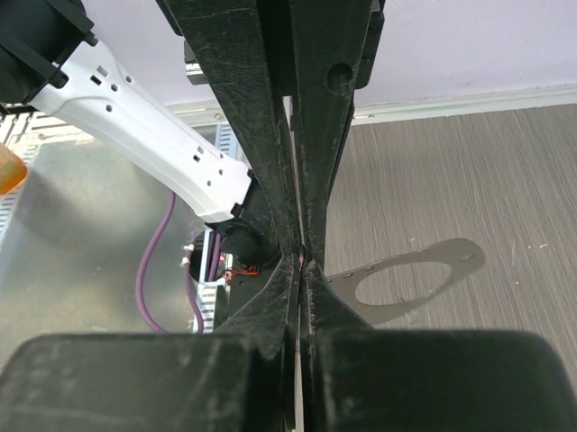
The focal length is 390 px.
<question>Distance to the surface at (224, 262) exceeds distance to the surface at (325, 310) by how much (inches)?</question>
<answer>18.2</answer>
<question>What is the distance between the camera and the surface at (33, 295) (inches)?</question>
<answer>22.6</answer>
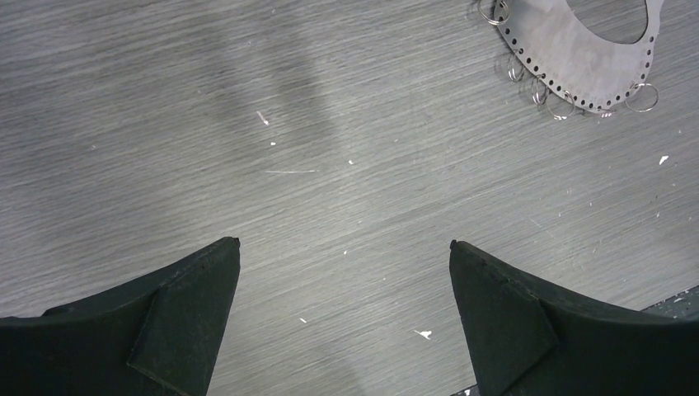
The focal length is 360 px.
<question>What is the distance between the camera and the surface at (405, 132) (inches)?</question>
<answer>10.1</answer>
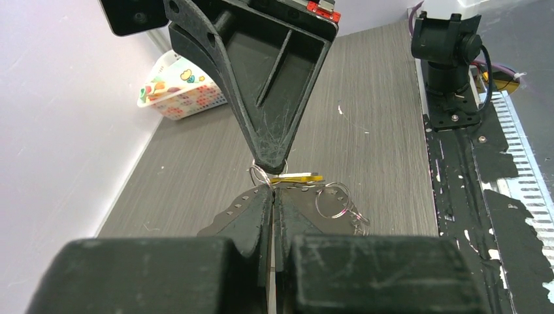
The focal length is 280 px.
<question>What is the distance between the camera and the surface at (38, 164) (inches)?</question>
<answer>23.5</answer>
